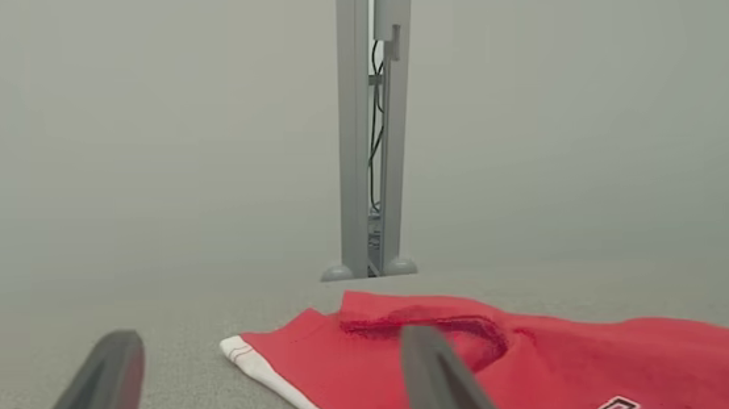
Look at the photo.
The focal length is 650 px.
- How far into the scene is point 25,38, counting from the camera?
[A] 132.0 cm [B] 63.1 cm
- B
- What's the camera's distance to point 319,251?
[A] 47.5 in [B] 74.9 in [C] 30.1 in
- C
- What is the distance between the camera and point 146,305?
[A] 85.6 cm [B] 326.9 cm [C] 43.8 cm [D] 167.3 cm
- C
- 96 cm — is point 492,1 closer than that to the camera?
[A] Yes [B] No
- A
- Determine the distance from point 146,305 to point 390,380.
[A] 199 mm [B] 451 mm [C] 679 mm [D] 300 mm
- A
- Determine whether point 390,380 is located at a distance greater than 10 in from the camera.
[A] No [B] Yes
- B
